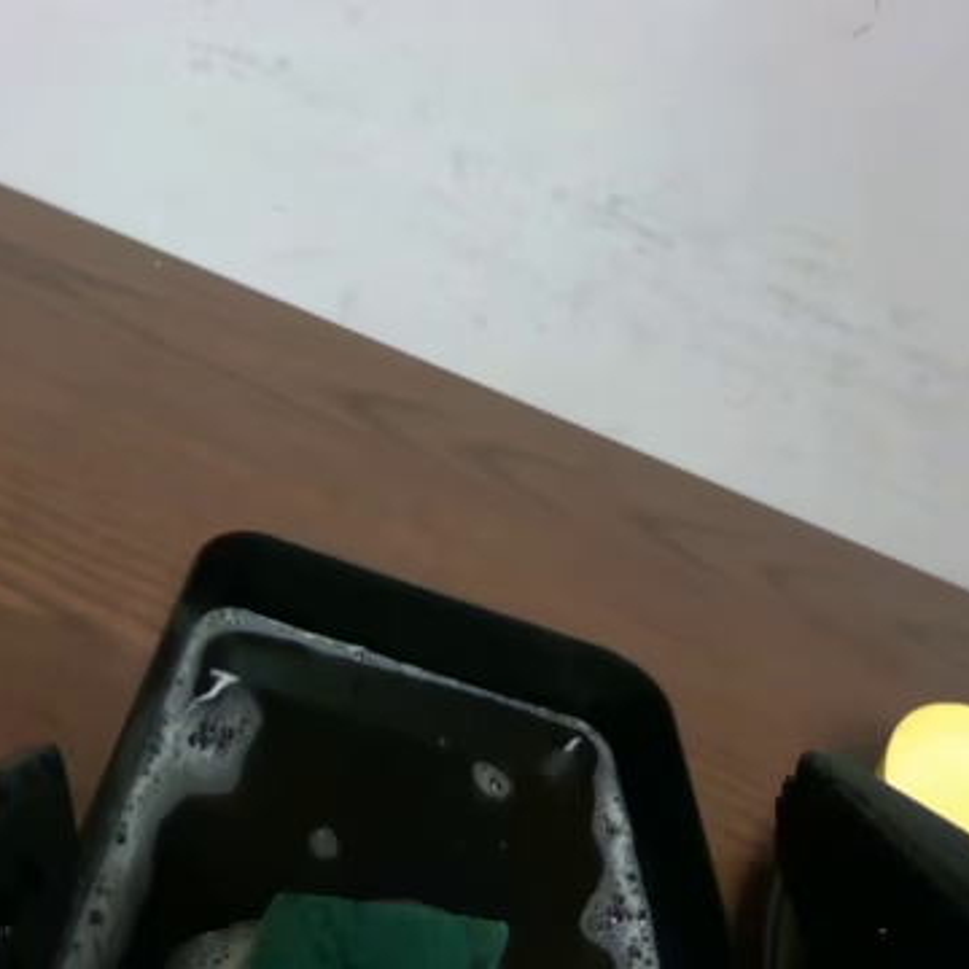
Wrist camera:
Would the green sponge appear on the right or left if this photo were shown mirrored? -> right
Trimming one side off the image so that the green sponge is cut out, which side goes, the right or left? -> left
